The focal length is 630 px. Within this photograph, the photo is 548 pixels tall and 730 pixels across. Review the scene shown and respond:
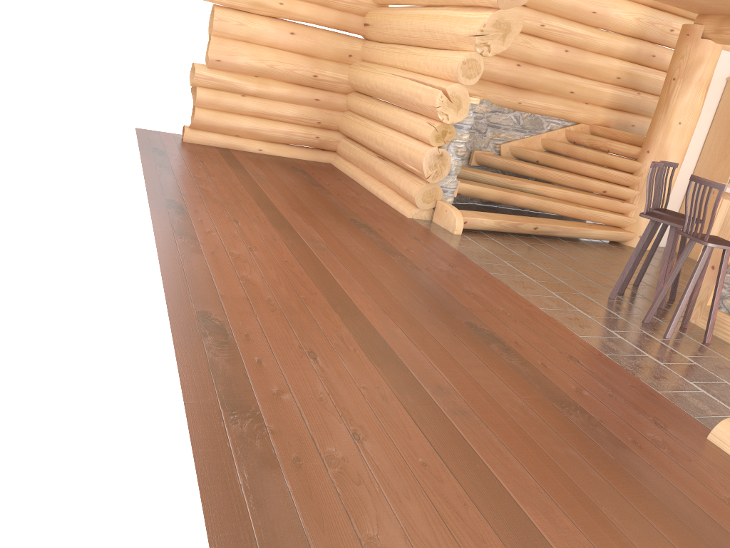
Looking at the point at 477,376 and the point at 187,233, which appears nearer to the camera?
the point at 477,376

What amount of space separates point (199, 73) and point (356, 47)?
7.87ft

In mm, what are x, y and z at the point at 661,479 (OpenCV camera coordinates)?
(1481, 1028, 3161)

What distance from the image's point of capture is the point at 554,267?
676 cm

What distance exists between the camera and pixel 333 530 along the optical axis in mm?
2356

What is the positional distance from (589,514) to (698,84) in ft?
23.4

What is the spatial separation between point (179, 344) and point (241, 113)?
6.72 m

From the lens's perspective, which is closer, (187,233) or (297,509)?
(297,509)

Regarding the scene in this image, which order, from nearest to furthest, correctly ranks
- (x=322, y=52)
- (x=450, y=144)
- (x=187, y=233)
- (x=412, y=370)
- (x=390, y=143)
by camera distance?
(x=412, y=370) → (x=187, y=233) → (x=450, y=144) → (x=390, y=143) → (x=322, y=52)

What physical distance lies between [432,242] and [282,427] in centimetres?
410

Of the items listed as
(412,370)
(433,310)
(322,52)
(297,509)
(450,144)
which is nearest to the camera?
(297,509)

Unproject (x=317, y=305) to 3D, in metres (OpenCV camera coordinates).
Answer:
(-0.33, 0.22, 4.42)

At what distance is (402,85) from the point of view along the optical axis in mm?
7888

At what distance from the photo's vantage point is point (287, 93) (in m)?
9.57

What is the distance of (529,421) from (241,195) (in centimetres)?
449

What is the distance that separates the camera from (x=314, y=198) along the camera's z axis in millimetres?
7551

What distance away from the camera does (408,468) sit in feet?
9.25

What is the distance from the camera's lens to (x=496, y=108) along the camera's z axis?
350 inches

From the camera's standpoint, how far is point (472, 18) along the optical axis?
6826 millimetres

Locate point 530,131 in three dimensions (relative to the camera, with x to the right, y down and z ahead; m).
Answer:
(2.43, -2.08, 9.26)

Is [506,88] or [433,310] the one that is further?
[506,88]

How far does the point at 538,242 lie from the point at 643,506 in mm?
5135

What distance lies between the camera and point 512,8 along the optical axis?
6515 mm
